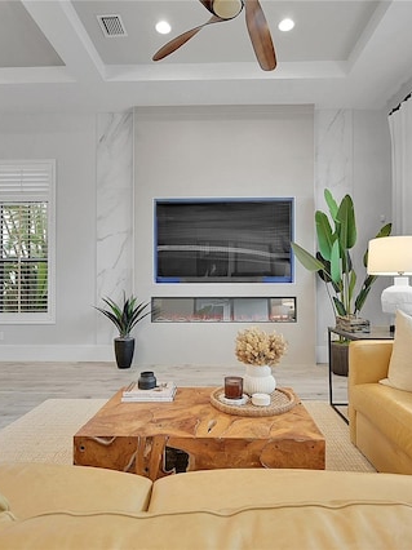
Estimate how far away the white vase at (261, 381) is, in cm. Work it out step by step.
Edge pixels: (243, 381), (276, 381)
True size ~ 16.9 cm
Size in pixels = 276 - 243 = 33 px
Focal length ~ 380 px
Depth = focal length * true size / size in pixels = 380 * 16.9 / 33 = 194.6 cm
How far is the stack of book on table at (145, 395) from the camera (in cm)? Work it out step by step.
Edge pixels: (122, 392), (176, 391)
True size ~ 28.5 cm
Size in pixels = sqrt((176 - 122)**2 + (392 - 391)**2) = 54 px
Depth = focal length * true size / size in pixels = 380 * 28.5 / 54 = 200.6 cm
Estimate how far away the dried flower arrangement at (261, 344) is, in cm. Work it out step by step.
Edge pixels: (234, 347), (287, 347)
True size ~ 27.2 cm
Size in pixels = 287 - 234 = 53 px
Depth = focal length * true size / size in pixels = 380 * 27.2 / 53 = 195.0 cm
